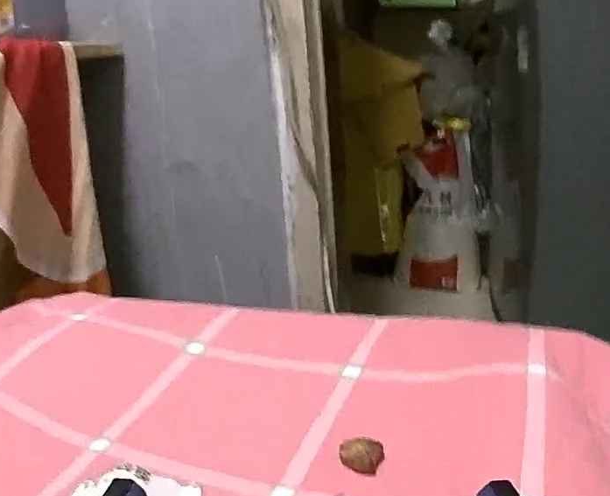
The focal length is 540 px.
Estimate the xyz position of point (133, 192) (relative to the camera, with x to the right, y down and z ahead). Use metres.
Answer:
(-0.241, -0.085, 0.737)

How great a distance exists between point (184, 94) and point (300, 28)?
0.565 ft

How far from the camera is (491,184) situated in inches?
59.30

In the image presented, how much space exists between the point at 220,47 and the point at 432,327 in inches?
18.73

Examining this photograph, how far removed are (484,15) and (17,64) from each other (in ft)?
4.146

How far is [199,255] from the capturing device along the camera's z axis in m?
0.751

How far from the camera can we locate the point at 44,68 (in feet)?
1.662

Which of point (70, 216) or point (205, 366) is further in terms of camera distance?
point (70, 216)

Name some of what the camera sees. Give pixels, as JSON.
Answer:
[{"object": "doorway", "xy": [485, 22]}]

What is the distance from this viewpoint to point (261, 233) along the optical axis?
0.724 meters

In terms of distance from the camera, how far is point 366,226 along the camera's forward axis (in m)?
1.658

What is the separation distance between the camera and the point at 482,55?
54.79 inches

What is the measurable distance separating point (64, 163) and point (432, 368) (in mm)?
462

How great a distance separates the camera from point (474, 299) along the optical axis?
4.973 feet

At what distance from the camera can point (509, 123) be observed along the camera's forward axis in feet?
3.820

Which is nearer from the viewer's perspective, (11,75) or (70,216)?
(11,75)

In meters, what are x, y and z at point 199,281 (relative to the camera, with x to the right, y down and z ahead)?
(-0.152, 0.046, 0.764)

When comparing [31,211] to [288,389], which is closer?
[288,389]
